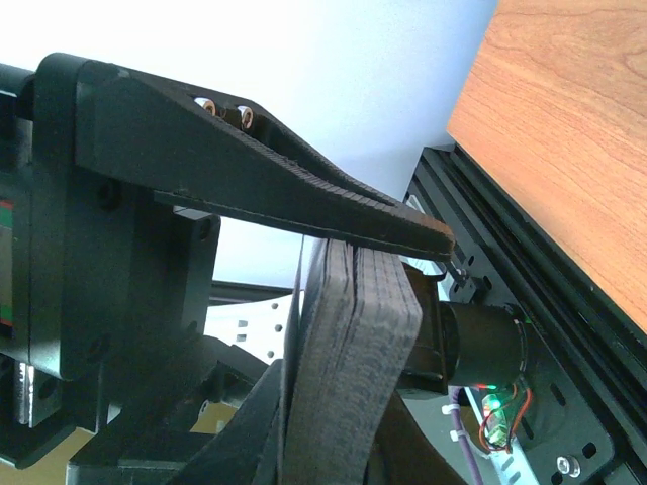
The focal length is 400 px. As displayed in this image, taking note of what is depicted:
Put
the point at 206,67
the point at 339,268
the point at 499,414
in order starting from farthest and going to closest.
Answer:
the point at 206,67
the point at 499,414
the point at 339,268

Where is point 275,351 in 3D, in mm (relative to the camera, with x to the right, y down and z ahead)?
(-34, 75, 273)

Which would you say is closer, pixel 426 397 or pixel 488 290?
pixel 426 397

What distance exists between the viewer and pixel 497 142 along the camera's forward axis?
1.193 feet

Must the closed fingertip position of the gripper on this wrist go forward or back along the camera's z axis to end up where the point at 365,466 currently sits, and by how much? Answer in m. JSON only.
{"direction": "back", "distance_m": 0.033}

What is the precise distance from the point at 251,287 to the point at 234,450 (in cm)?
59.2

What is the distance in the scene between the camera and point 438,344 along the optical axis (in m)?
0.258

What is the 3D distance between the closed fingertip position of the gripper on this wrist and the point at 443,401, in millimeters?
352

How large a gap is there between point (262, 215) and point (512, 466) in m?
0.321

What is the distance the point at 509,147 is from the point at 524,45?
0.091m

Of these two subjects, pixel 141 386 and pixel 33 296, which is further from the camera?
pixel 141 386

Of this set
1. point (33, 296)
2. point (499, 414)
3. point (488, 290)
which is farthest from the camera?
point (488, 290)

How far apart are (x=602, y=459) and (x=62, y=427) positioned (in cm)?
26.8

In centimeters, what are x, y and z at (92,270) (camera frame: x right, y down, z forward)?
(-5.3, 0.7, 9.0)

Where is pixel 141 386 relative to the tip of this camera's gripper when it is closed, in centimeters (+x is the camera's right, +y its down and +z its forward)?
(-5.6, 1.0, 2.3)

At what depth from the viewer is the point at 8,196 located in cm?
8.0

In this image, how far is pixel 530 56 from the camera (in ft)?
1.102

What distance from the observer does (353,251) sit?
7.9cm

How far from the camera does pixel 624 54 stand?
248 millimetres

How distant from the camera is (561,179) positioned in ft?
0.931

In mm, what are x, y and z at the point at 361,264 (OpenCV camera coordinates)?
(7, 4, 69)

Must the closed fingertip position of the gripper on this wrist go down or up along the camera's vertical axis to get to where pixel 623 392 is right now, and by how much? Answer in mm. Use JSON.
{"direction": "down", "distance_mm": 56}

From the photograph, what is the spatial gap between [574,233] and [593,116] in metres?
0.080

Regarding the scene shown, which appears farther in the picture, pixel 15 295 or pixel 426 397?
pixel 426 397

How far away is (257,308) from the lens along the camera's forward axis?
296 mm

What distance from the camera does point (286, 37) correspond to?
43.6 cm
